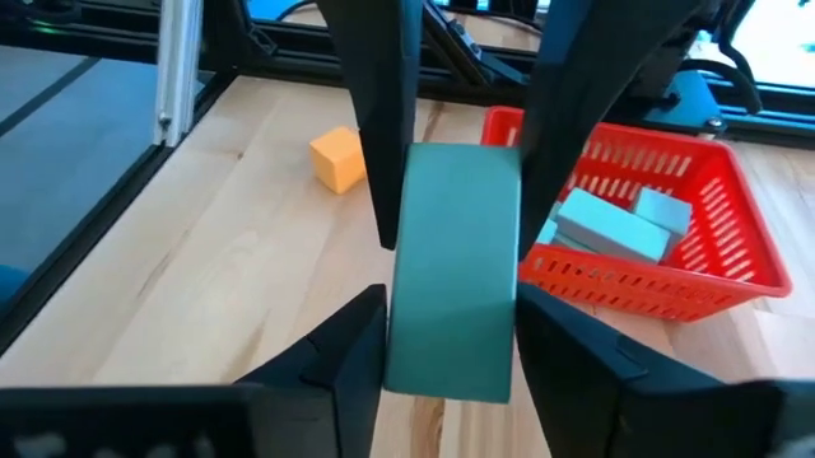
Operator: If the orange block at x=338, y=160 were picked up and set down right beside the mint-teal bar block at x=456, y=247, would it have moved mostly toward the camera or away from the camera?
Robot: toward the camera
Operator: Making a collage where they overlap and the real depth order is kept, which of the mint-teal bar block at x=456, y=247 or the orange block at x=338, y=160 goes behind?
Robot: the orange block
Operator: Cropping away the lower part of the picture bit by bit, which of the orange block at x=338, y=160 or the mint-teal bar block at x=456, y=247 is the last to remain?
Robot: the orange block
